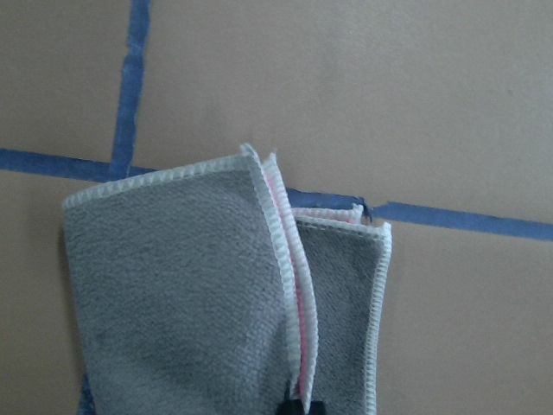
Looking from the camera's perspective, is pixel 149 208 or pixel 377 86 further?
pixel 377 86

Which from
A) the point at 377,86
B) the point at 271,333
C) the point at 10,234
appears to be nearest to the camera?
the point at 271,333

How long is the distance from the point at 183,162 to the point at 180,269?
57 millimetres

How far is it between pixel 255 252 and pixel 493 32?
7.32 inches

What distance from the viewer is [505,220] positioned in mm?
230

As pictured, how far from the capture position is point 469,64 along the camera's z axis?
226 mm

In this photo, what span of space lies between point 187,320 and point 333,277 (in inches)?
3.02

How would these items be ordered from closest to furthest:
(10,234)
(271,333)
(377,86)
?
(271,333)
(10,234)
(377,86)

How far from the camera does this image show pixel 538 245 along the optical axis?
23.3 centimetres

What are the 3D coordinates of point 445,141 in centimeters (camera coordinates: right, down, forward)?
(9.4, -3.8, 22.4)

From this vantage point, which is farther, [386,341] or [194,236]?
[386,341]

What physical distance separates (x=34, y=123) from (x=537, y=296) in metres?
0.287

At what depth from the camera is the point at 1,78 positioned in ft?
0.622

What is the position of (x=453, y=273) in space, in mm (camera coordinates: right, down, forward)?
(99, 36, 226)

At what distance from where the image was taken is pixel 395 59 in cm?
22.0

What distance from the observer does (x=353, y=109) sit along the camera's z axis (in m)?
0.217

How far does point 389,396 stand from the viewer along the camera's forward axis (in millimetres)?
221

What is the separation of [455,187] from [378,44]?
0.090 m

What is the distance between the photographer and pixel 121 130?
0.650 feet

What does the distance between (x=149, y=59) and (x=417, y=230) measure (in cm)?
16.7

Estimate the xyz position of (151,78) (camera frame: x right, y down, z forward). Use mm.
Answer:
(-62, -66, 201)

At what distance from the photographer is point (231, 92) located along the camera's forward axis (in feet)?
0.679

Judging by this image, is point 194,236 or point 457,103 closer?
point 194,236
